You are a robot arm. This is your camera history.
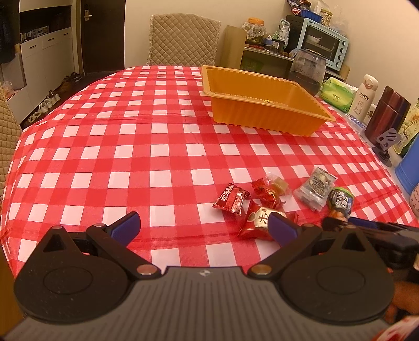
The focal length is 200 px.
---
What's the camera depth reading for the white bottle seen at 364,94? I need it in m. 0.454 m
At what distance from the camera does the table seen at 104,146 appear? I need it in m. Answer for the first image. 0.276 m
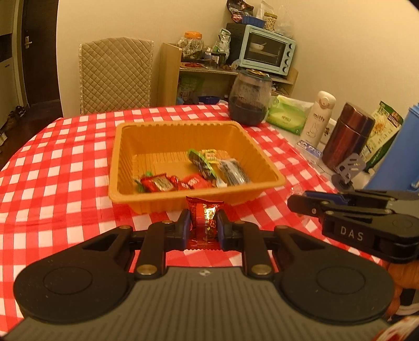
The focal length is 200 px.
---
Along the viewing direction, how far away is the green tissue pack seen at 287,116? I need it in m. 0.619 m
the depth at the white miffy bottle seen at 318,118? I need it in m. 0.499 m
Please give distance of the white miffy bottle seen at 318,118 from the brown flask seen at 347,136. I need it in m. 0.107 m
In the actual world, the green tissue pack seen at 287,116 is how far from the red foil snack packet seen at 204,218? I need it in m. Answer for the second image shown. 0.593 m
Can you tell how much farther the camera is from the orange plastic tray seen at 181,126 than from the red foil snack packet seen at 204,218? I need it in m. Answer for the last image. 0.262 m
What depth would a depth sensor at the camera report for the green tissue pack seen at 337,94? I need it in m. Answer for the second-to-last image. 0.583 m
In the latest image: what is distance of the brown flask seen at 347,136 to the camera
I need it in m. 0.432 m
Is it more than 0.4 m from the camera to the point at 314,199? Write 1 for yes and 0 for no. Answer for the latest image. 0
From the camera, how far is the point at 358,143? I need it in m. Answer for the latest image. 0.419 m
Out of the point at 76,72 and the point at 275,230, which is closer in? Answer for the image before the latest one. the point at 275,230
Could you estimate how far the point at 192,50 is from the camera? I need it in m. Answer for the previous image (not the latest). 1.060 m
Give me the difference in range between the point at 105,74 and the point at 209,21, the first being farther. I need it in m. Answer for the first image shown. 1.543 m
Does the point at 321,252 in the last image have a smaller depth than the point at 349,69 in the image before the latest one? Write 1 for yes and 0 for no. 1
